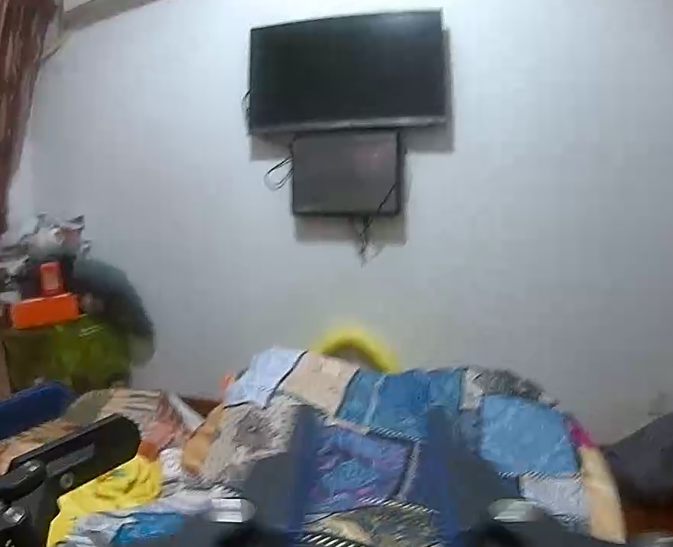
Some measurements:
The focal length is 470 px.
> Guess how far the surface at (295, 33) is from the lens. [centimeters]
158.8 cm
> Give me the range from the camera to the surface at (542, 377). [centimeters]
159.8 cm
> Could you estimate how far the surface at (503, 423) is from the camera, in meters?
0.868 m
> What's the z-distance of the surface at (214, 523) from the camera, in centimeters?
7.3 cm
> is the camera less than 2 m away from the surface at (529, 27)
Yes
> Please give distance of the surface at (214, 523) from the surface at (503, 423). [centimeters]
90.6 cm
